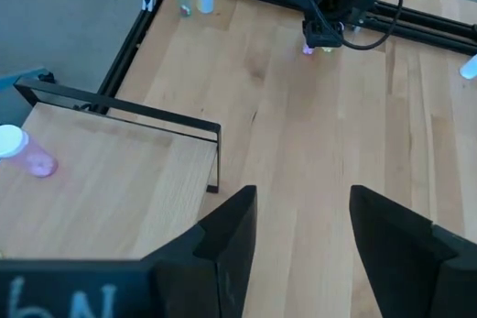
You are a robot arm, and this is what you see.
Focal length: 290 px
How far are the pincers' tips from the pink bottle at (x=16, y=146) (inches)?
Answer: 9.7
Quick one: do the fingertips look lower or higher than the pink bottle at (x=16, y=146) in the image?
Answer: lower
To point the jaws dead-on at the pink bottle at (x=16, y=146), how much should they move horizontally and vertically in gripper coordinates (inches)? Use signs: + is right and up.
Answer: (-8.4, -0.9)
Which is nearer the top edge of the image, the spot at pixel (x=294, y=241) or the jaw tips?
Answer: the jaw tips
